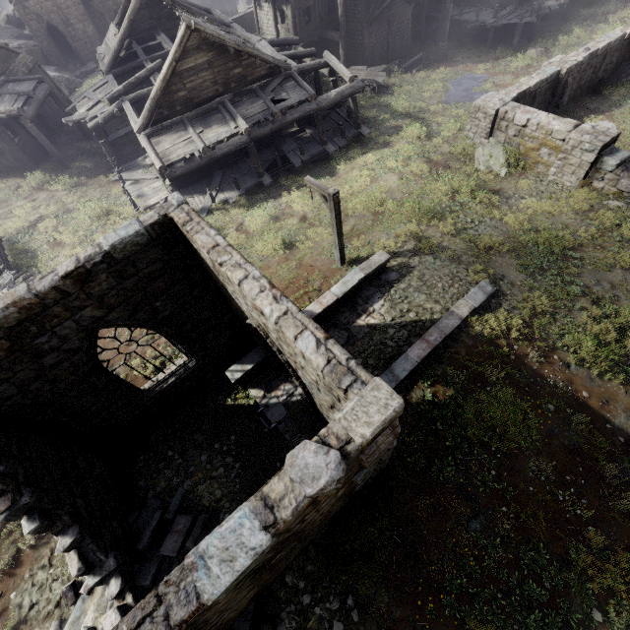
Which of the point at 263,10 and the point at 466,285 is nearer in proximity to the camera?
the point at 466,285

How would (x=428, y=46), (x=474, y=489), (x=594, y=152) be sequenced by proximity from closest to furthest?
(x=474, y=489) → (x=594, y=152) → (x=428, y=46)

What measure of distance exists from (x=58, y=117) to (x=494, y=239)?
103 feet

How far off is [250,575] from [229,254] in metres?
4.47

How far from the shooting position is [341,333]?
10234mm

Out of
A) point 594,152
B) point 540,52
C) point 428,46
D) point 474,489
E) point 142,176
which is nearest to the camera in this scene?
point 474,489

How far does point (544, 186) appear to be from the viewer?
45.6ft

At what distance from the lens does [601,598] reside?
17.7ft

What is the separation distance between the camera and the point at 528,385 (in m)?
7.84

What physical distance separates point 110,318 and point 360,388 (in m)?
5.81

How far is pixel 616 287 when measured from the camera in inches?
398

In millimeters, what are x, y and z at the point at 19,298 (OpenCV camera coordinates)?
(-5095, -280, 5426)

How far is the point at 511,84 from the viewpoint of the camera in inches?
829

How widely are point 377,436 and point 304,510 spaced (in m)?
1.15

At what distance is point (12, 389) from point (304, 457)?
659cm

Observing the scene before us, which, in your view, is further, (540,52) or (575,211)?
(540,52)

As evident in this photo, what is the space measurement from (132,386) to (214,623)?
603cm

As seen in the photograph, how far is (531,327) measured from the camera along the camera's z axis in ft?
29.6

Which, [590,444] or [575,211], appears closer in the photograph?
[590,444]

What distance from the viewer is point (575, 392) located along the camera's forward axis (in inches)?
307

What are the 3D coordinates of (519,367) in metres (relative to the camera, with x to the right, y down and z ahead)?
(5.20, 1.34, 8.02)

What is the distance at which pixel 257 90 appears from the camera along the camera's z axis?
53.8ft

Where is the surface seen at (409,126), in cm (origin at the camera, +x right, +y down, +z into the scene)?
(539, -1081, 1806)
